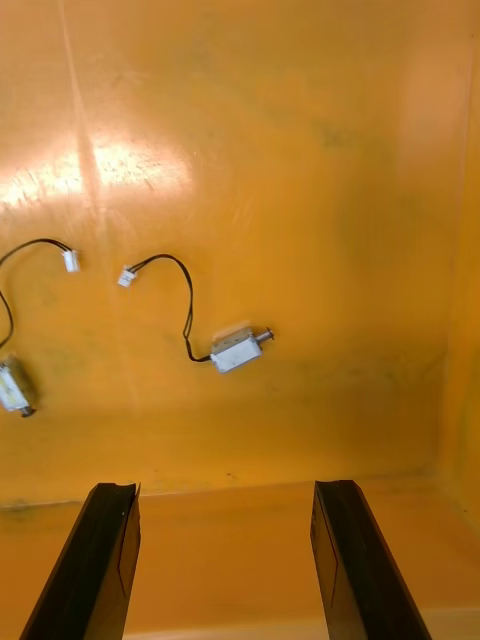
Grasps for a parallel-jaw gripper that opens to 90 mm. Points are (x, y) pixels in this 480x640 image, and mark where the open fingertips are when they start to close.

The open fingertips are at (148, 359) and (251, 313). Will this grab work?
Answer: No

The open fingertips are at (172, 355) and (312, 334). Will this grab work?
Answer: Yes

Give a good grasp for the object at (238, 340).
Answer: [[223, 312], [259, 373]]

